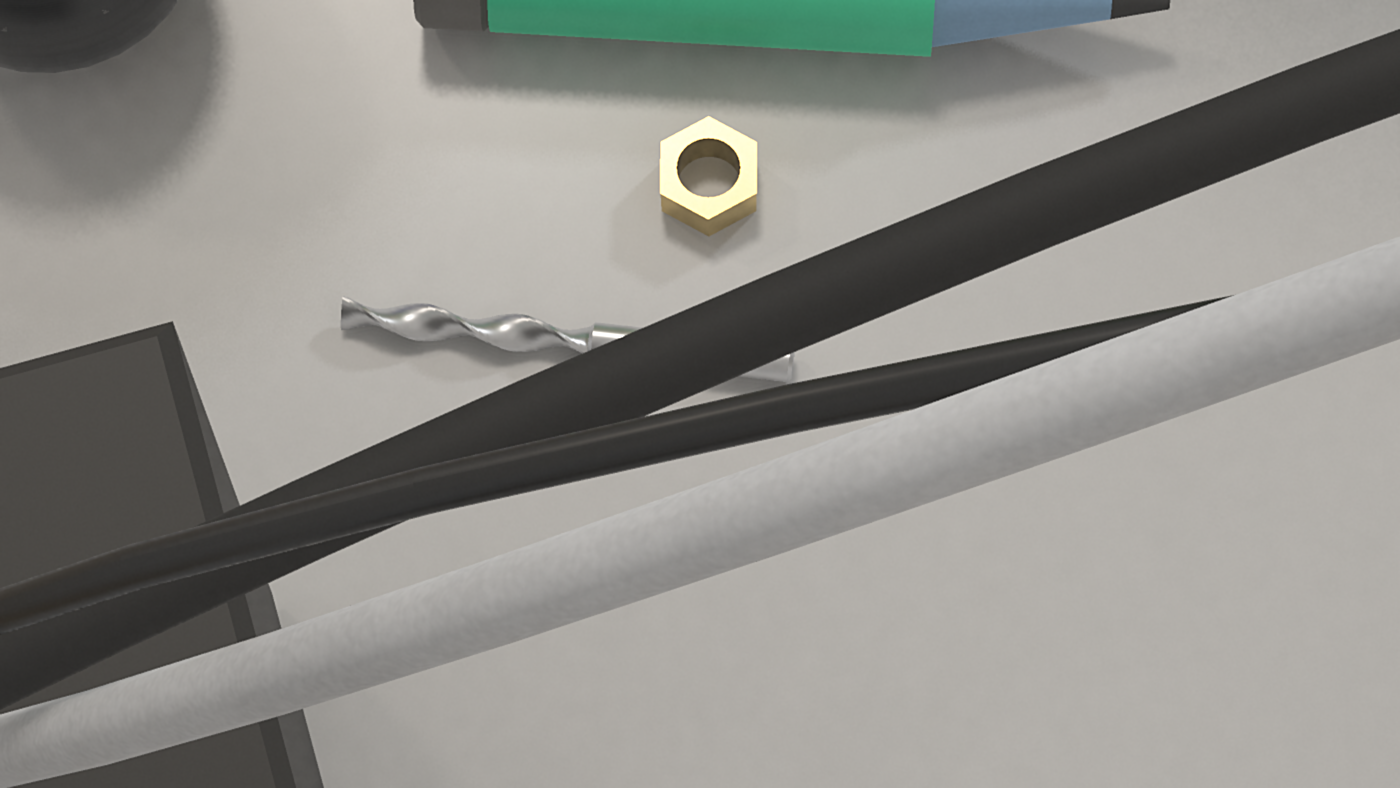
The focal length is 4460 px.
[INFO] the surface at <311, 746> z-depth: 57.0 centimetres
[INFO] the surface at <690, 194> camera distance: 59.7 centimetres
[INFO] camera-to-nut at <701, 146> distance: 60.2 centimetres
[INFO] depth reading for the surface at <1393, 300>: 28.6 centimetres
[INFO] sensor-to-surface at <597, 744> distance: 57.9 centimetres
